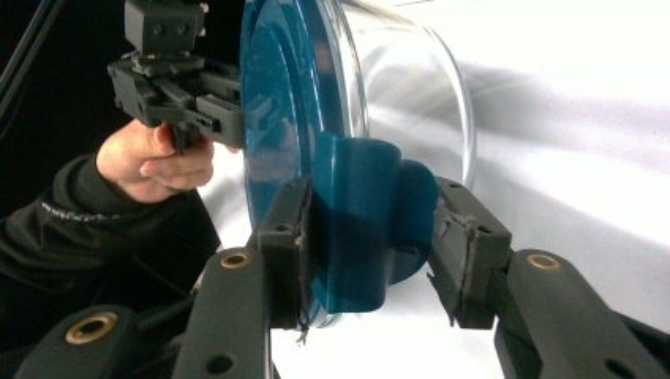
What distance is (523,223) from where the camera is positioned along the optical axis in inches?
5.70

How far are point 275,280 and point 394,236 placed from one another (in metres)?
0.04

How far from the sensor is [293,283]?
0.235ft

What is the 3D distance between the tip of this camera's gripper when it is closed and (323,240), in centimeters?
2.5

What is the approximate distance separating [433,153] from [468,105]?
0.03m

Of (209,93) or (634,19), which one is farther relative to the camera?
(209,93)

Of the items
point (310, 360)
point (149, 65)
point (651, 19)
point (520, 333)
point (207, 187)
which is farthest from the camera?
point (207, 187)

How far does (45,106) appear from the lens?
3.098 ft

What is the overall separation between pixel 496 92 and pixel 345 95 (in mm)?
120

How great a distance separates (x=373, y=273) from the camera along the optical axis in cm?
9.1

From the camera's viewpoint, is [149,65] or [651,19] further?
[149,65]

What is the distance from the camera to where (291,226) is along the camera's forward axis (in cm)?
7.3

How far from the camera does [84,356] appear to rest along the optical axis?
48 mm

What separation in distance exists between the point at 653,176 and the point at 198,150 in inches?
11.02

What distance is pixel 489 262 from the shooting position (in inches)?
2.86

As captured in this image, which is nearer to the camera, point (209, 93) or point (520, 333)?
point (520, 333)

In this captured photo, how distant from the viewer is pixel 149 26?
0.23 m

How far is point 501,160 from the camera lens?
165mm

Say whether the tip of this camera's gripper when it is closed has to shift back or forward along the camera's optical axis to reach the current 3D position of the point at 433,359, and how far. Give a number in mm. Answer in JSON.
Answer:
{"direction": "forward", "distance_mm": 37}

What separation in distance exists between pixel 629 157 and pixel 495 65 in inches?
3.48

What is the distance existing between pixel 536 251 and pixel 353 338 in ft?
0.45

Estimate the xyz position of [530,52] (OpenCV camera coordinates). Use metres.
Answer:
(0.102, -0.072, 0.177)

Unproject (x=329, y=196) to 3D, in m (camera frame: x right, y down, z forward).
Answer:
(-0.001, 0.002, 0.087)

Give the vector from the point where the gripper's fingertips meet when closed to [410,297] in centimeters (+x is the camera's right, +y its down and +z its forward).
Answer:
(2.9, 4.5, 5.8)

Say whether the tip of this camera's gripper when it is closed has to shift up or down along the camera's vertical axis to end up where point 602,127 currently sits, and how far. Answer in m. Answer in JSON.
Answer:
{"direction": "up", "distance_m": 0.034}

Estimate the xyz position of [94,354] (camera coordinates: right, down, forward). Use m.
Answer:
(-0.034, 0.023, 0.048)

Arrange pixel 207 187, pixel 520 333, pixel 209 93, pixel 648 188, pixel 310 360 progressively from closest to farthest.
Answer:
1. pixel 520 333
2. pixel 648 188
3. pixel 310 360
4. pixel 209 93
5. pixel 207 187
